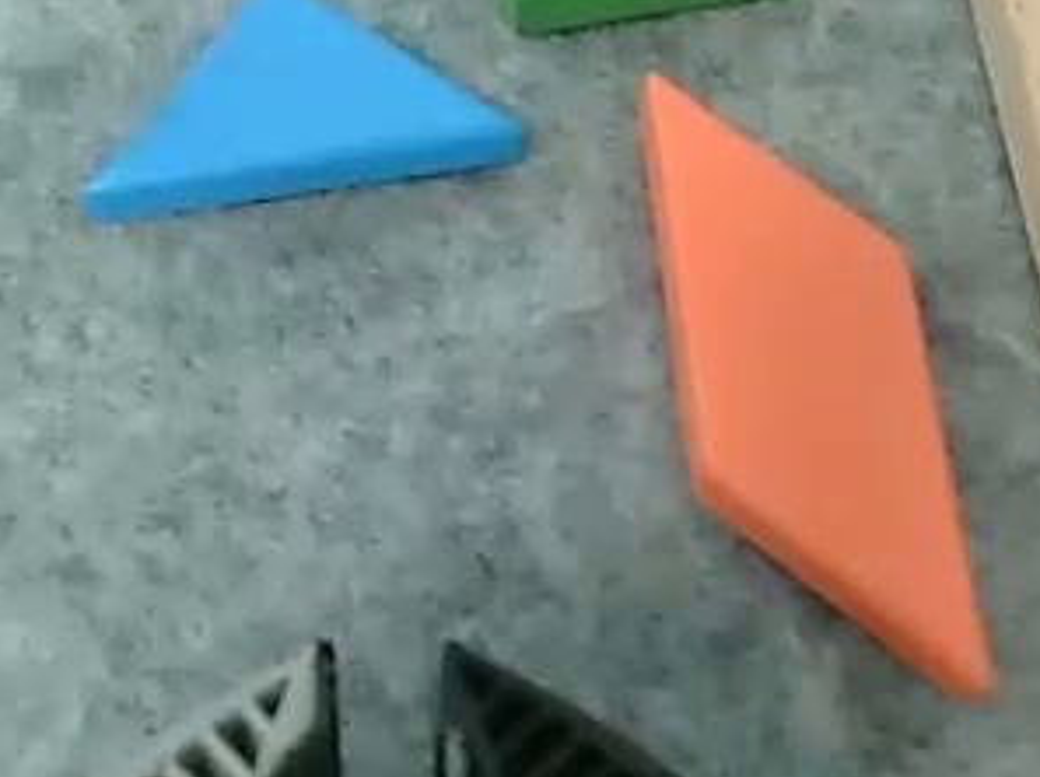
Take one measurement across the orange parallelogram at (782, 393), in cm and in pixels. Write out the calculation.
Physical size ≈ 2.5 cm
Edges: (680, 414), (931, 363)
Size in pixels = √((931 - 680)² + (414 - 363)²) = 256 px
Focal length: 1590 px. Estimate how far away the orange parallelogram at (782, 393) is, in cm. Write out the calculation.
Distance from the camera = focal length · physical size / size in pixels = 1590 · 2.5 / 256 = 15.5 cm
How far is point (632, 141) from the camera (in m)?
0.169
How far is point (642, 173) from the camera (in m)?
0.168
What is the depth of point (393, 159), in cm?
16.4
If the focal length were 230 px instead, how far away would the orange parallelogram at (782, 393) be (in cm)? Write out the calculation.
Distance from the camera = focal length · physical size / size in pixels = 230 · 2.5 / 256 = 2.2 cm
